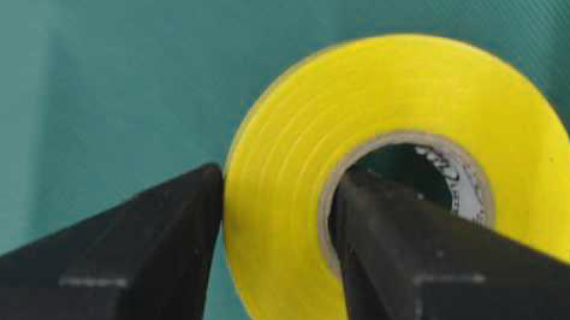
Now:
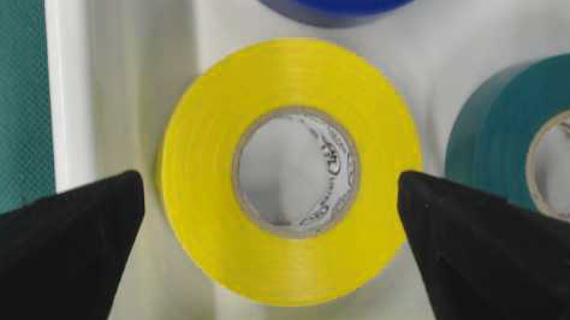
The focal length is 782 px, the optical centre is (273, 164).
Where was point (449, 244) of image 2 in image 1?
on the gripper
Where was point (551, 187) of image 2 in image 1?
out of view
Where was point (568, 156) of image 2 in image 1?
out of view
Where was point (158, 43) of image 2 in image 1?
out of view
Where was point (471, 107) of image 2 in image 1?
out of view
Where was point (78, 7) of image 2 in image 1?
out of view
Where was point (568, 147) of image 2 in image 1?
out of view
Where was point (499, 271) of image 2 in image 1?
on the gripper
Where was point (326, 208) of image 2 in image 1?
out of view
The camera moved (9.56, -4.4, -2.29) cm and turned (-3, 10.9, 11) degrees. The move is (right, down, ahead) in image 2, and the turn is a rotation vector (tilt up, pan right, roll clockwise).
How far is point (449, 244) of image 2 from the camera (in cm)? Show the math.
In image 1: it moves with the camera, so can't triangulate
Estimated depth ≈ 12.6 cm
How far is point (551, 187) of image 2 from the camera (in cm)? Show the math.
In image 1: out of view, so can't triangulate
Estimated depth ≈ 23.8 cm
